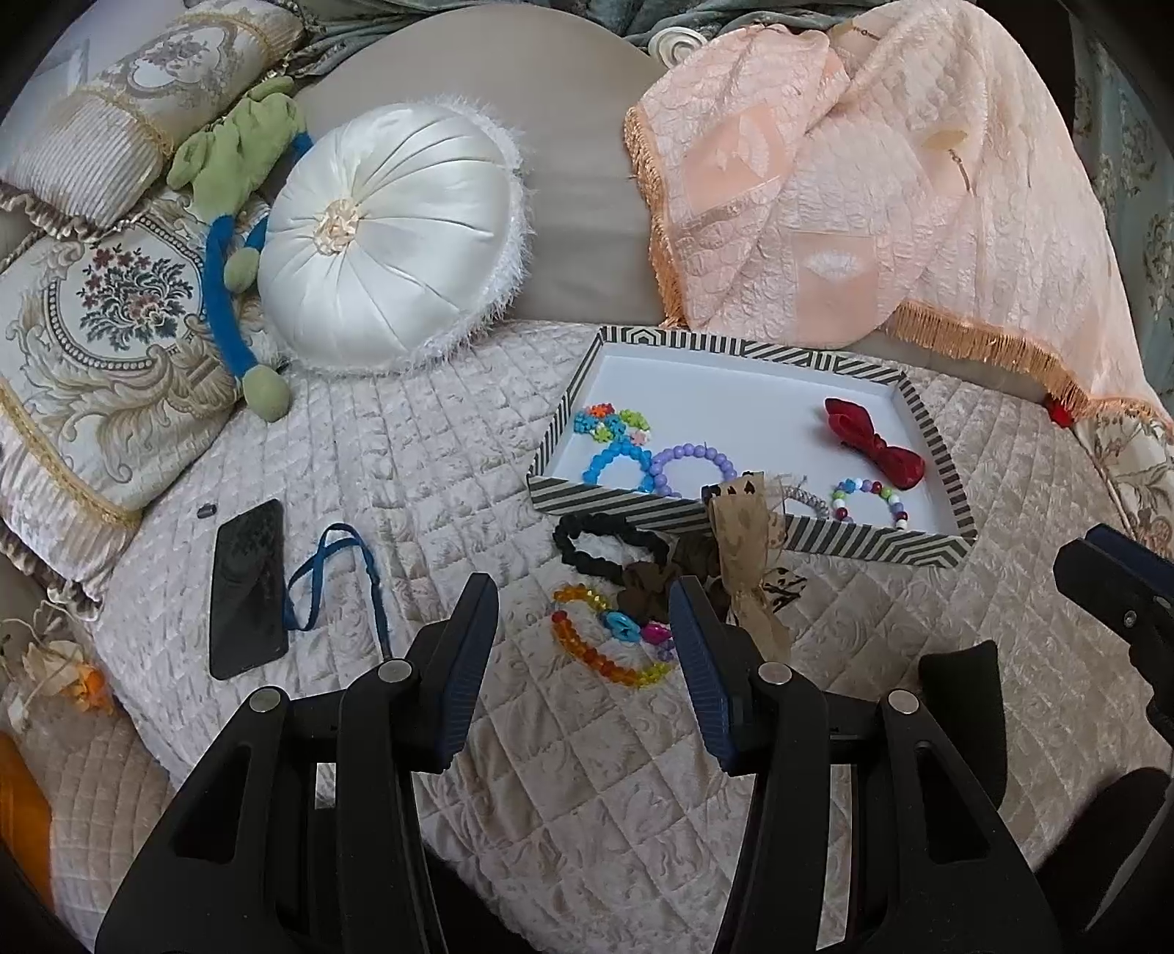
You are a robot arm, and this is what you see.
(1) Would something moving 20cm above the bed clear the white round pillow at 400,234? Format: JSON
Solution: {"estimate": false}
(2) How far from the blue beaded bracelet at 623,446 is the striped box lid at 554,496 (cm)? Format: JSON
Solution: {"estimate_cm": 8.3}
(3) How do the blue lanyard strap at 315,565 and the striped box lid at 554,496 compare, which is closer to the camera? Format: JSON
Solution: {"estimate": "blue lanyard strap"}
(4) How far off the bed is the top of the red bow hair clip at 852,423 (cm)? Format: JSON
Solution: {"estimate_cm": 3.2}
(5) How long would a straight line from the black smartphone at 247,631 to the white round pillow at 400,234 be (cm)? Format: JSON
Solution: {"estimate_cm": 41.4}
